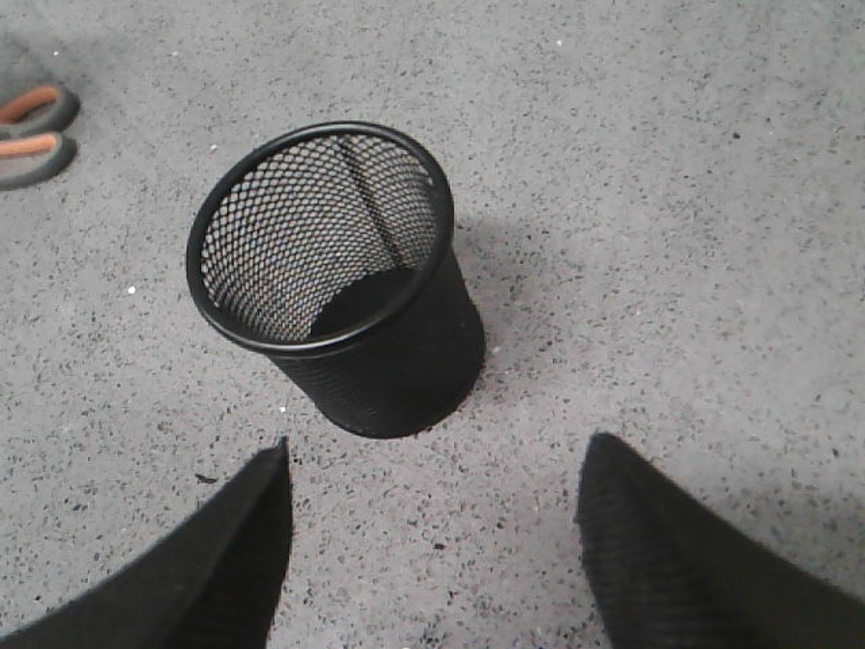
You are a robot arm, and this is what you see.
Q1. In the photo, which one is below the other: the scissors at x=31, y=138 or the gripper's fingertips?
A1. The gripper's fingertips.

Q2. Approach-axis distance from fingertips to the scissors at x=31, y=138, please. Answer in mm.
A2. About 318 millimetres.

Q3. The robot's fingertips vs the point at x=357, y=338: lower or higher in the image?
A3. Lower.

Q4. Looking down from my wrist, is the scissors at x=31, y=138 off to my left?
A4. yes

